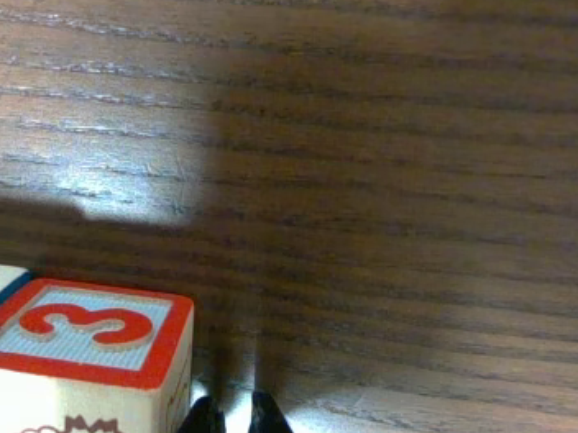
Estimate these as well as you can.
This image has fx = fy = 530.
Please report the distance between the lens and pixel (491, 166).
[1] 0.13 m [2] 0.06 m [3] 0.09 m [4] 0.04 m
Answer: [3]
How far apart are pixel (491, 166) and pixel (312, 419) in real space, point to point?
[1] 0.03 m [2] 0.05 m
Answer: [2]
Along the viewing direction, how far away is pixel (547, 18)?
[1] 0.04 m [2] 0.08 m
Answer: [2]
Camera-to-pixel (498, 191) range?
[1] 0.12 m [2] 0.09 m [3] 0.17 m
Answer: [2]
distance pixel (417, 61) and pixel (547, 18)
[1] 0.02 m [2] 0.04 m
Answer: [1]
